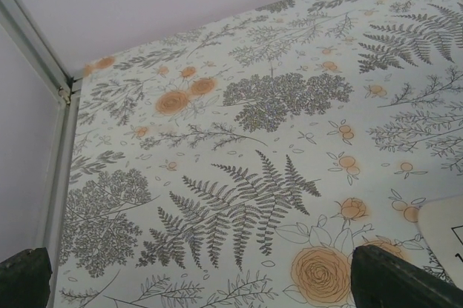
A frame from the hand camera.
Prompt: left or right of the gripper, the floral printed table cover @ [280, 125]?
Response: right

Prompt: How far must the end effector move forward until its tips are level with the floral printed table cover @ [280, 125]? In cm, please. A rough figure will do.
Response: around 22 centimeters

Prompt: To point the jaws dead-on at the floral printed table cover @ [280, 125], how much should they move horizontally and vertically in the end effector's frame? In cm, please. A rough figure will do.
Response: right: 8 centimeters; down: 4 centimeters

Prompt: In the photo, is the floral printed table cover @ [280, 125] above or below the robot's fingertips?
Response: above

